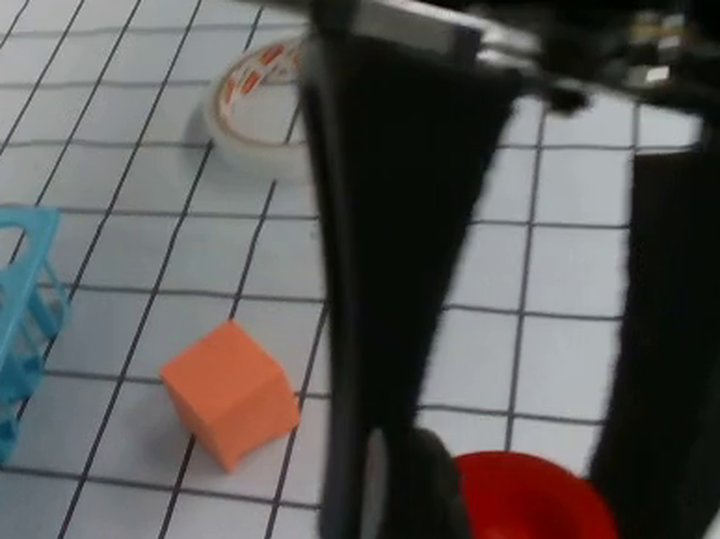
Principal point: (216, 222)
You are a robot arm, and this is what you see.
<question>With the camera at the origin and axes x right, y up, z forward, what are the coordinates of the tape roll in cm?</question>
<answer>(1.5, 3.6, 53.8)</answer>
